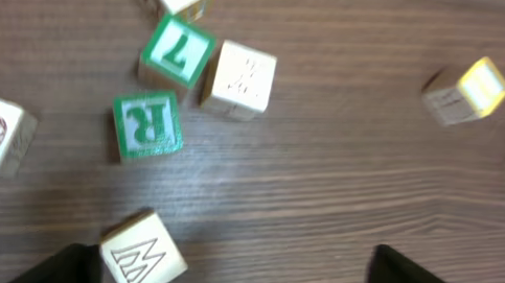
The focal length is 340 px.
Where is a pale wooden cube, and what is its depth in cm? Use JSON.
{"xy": [142, 257], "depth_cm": 15.5}
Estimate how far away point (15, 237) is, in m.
0.168
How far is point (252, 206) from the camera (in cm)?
20.5
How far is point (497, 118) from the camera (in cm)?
27.2
